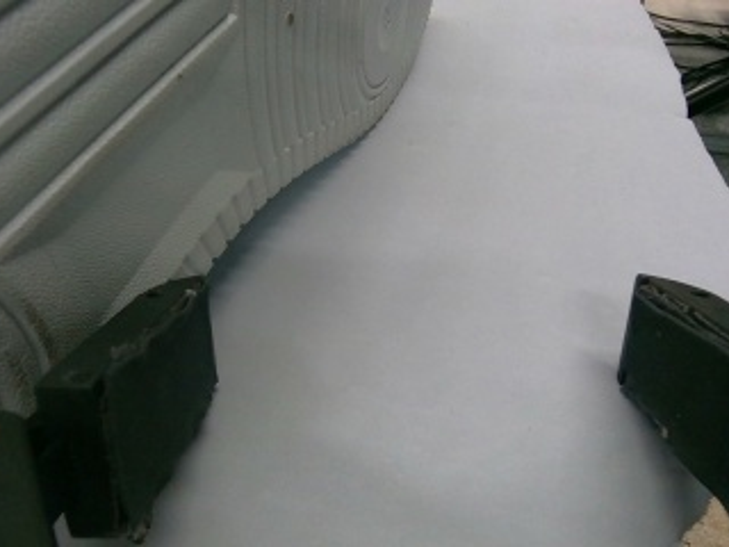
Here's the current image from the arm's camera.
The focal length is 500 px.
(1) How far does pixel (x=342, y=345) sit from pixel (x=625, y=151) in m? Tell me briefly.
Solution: A string stretched from pixel (x=625, y=151) to pixel (x=342, y=345) would measure 0.108 metres.
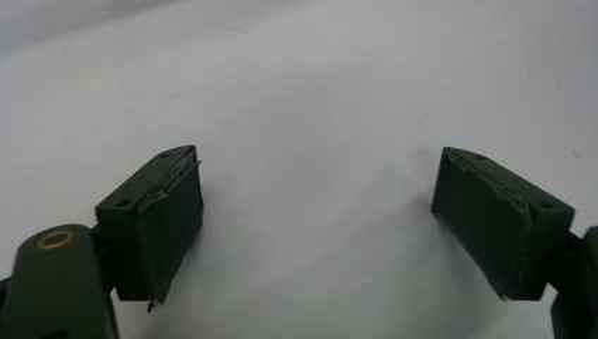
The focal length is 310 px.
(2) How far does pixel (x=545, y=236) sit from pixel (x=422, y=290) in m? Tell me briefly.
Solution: A string stretched from pixel (x=422, y=290) to pixel (x=545, y=236) would measure 0.042 metres.
